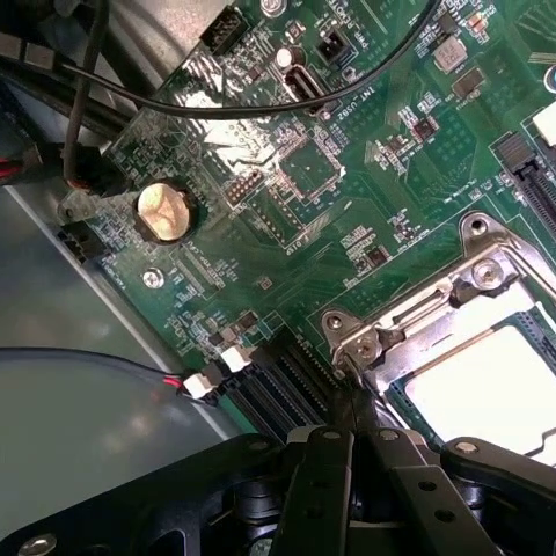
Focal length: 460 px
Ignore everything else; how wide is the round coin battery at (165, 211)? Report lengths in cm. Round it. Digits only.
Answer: 2
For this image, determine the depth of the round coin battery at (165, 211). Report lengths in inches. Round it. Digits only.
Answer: 6
